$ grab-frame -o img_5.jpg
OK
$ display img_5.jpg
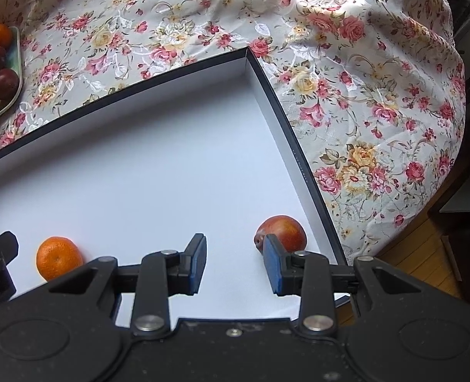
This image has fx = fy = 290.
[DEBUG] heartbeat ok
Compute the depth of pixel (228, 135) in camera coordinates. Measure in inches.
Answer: Approx. 9.8 inches.
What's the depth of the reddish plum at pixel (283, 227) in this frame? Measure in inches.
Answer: Approx. 8.3 inches.
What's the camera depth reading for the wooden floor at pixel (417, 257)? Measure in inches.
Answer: Approx. 25.7 inches.
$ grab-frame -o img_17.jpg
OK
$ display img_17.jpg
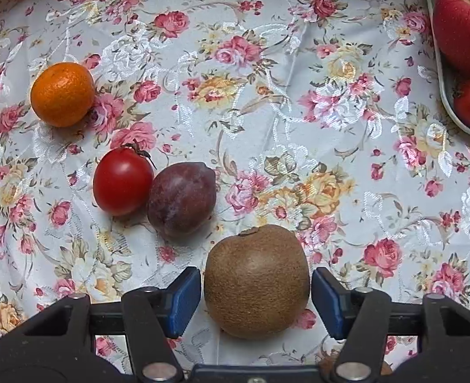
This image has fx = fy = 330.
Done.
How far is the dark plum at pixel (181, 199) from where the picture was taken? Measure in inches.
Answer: Approx. 6.4 inches.
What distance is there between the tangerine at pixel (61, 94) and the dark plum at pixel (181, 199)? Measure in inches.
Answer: Approx. 3.8 inches.
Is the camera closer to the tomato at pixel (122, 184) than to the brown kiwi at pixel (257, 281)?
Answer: No.
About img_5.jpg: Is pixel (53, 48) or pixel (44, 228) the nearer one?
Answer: Pixel (44, 228).
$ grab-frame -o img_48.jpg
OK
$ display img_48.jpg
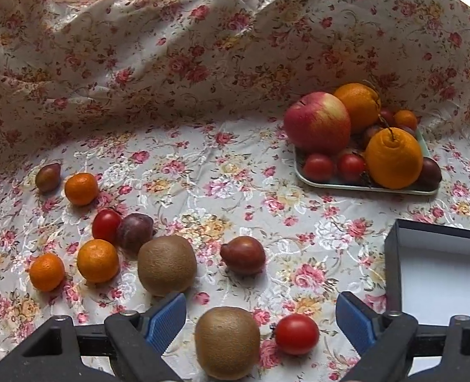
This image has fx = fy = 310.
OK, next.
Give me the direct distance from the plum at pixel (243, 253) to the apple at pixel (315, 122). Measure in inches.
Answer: Approx. 6.4 inches.
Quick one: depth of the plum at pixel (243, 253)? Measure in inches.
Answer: Approx. 10.7 inches.
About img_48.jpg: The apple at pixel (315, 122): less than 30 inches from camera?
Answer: Yes.
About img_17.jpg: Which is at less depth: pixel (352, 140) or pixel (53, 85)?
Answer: Pixel (53, 85).
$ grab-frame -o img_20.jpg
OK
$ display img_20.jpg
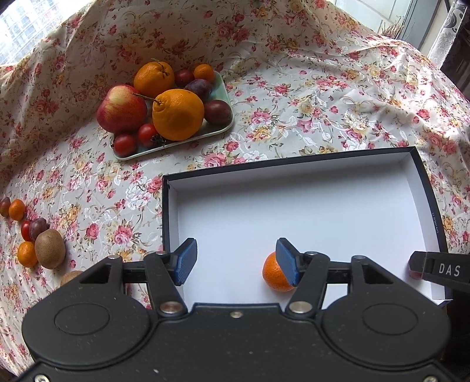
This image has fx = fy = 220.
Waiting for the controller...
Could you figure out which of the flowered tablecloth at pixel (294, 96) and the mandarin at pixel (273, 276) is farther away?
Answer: The flowered tablecloth.
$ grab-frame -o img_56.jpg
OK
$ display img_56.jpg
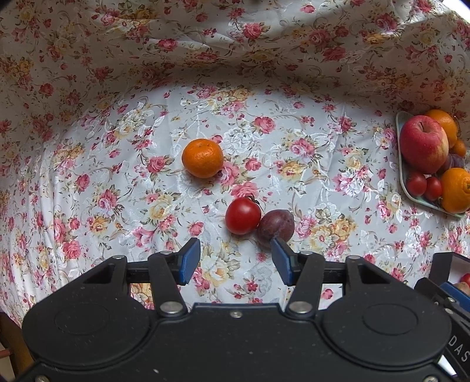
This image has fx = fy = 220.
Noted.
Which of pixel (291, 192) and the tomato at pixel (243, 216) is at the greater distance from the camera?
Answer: Pixel (291, 192).
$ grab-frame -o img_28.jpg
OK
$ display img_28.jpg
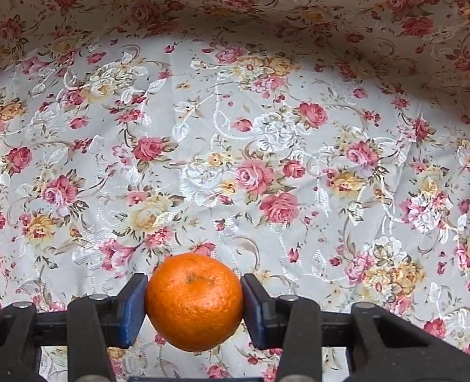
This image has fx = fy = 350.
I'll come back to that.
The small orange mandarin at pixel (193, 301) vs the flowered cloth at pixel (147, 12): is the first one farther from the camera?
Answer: No.
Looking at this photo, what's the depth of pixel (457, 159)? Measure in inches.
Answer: Approx. 11.7 inches.
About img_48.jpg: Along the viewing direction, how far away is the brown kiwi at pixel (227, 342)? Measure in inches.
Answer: Approx. 8.2 inches.
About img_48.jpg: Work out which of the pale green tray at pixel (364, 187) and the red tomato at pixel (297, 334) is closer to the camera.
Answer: The red tomato.
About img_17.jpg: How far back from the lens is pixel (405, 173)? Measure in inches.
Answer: Approx. 7.6 inches.
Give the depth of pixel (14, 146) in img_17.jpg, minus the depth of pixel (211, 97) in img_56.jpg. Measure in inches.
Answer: -3.0 inches.
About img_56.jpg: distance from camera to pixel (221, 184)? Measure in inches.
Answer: Approx. 9.6 inches.
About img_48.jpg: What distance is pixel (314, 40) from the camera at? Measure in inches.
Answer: Approx. 14.5 inches.
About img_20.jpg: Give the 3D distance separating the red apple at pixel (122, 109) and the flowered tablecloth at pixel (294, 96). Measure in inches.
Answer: Approx. 10.3 inches.
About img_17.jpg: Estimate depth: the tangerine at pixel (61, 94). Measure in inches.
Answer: Approx. 6.6 inches.
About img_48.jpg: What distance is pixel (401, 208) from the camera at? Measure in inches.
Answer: Approx. 12.8 inches.
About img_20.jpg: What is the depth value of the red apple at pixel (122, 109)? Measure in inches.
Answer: Approx. 10.0 inches.
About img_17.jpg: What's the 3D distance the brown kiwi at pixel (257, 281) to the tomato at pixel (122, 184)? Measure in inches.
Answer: Approx. 3.4 inches.
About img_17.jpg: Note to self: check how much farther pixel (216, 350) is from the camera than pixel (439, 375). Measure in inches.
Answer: Approx. 5.0 inches.
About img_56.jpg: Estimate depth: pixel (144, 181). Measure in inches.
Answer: Approx. 9.6 inches.
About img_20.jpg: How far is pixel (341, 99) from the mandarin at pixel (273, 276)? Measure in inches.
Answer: Approx. 11.4 inches.
